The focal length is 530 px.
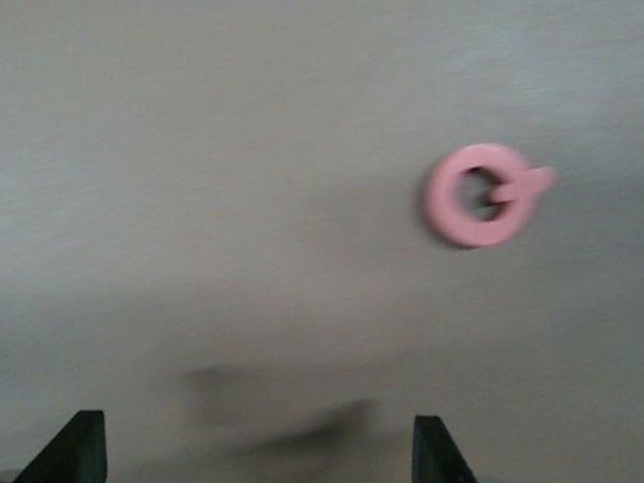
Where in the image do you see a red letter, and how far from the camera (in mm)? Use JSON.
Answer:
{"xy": [479, 194], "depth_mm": 177}

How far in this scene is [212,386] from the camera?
0.176m

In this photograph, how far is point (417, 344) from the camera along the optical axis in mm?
179

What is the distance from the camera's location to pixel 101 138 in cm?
16.9

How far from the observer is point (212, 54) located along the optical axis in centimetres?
16.9

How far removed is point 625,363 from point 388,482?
9.1cm

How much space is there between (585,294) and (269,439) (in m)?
0.118

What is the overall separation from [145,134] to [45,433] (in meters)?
0.109

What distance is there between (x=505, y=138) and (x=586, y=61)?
1.43 inches

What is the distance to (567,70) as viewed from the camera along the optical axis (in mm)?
176

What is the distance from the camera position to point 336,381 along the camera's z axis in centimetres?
17.8

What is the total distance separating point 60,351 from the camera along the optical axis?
0.567 feet

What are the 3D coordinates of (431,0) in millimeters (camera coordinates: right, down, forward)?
(35, -79, 172)

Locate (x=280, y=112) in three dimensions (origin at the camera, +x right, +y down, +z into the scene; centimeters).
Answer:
(-1.4, -4.2, 17.2)

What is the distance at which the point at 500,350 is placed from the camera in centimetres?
18.1
